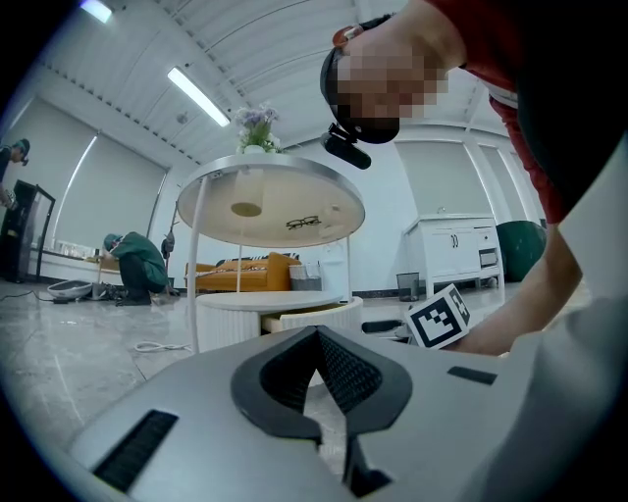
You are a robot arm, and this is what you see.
Input: What's the camera depth reading for the round white coffee table at [270, 201], in cm?
Output: 37
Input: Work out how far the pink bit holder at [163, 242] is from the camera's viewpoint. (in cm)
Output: Not in view.
